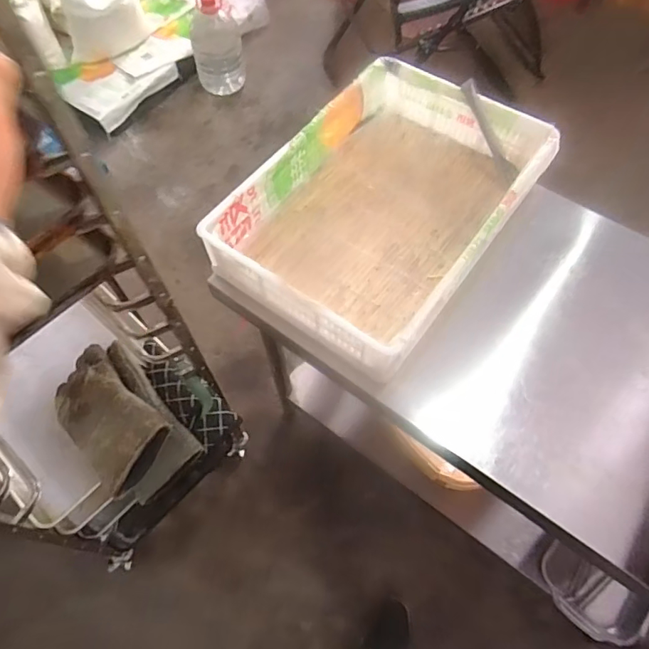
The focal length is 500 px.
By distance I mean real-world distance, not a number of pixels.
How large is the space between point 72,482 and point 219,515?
0.53 meters

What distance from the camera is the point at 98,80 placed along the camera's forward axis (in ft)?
7.70

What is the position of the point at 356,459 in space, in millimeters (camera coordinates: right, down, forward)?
(100, 427, 1593)

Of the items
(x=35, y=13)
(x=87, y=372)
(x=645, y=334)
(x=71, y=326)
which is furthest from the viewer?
(x=35, y=13)

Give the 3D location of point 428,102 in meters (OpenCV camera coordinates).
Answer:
(0.225, -0.479, 1.084)

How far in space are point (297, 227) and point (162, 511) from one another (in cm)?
85.1

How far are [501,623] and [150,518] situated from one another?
99.5 centimetres

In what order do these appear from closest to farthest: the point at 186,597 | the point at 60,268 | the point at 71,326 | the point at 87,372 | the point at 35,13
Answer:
1. the point at 60,268
2. the point at 87,372
3. the point at 71,326
4. the point at 186,597
5. the point at 35,13

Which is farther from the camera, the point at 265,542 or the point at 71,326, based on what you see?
the point at 265,542

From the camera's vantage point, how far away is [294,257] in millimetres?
969

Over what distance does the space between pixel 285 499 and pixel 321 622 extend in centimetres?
35.1

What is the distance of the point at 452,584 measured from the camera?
57.52 inches

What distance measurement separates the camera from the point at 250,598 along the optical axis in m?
1.43

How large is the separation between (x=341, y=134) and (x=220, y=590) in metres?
1.26

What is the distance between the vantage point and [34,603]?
1.55 m

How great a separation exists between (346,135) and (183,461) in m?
0.76

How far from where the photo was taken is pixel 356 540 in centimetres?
155.7

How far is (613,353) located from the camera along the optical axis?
0.94 metres

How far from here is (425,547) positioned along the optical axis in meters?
1.50

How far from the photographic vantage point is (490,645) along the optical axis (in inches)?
54.57

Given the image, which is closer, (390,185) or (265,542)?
(390,185)

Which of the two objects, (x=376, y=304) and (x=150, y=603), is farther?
(x=150, y=603)

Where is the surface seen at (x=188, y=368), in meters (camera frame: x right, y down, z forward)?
(-0.287, 0.092, 1.060)
